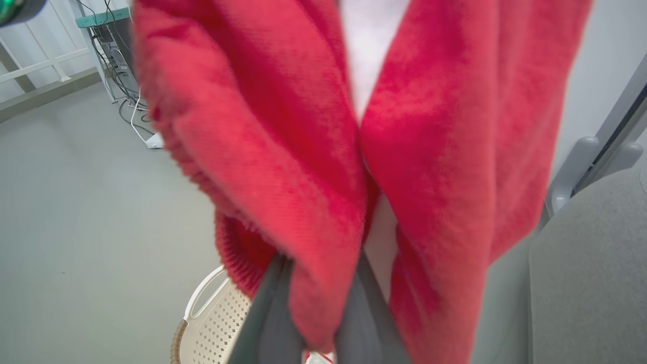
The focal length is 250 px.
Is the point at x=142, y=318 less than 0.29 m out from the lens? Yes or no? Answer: no
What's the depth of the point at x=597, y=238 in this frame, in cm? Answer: Close to 28.4 cm.
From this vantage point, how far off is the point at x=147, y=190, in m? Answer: The point at x=147, y=190 sits about 0.878 m away.
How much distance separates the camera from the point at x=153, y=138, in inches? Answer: Looks like 43.7 in.
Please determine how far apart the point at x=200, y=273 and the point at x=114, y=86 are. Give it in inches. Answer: About 72.2 in, straight-line.
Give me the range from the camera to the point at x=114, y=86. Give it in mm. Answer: 1691 mm.
